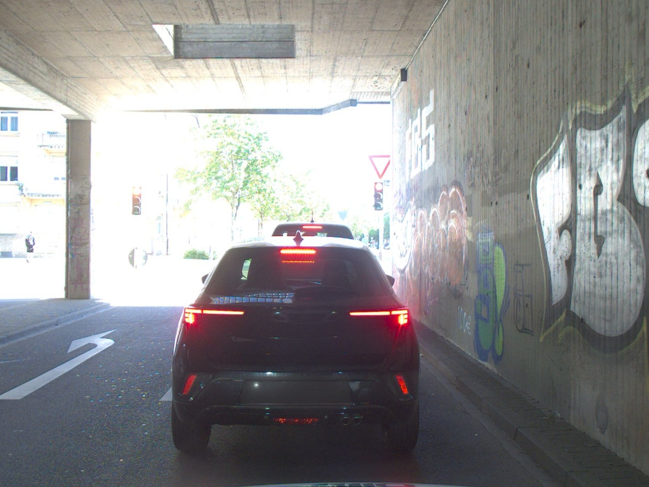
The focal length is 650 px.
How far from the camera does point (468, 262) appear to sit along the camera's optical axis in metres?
8.71

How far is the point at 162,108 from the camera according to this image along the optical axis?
17181 millimetres

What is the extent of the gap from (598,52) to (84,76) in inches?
451

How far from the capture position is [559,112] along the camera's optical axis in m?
5.64

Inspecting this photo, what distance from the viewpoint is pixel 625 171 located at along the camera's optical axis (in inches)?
177

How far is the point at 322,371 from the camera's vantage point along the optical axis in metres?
4.24

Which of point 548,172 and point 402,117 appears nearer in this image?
point 548,172

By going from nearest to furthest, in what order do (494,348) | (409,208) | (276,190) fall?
(494,348), (409,208), (276,190)

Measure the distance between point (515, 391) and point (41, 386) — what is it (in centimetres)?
480

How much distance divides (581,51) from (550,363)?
256 centimetres

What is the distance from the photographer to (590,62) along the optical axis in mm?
5050

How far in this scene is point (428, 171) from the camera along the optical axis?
11.4m

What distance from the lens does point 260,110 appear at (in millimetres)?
17573

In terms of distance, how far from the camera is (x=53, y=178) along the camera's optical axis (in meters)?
47.2

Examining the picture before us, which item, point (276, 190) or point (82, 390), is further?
point (276, 190)

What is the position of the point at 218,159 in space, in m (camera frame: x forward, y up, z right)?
(52.93, 6.46, -8.54)

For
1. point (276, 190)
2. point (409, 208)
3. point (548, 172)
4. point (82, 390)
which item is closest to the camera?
point (548, 172)

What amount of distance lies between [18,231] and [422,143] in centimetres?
4262

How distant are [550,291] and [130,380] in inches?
175

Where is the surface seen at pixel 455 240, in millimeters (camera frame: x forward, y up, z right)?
(9373, 41, 1874)

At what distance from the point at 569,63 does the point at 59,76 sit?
10.9 m

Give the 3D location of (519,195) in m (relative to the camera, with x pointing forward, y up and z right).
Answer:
(6.65, 0.47, 1.99)

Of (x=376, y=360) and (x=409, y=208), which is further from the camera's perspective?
(x=409, y=208)
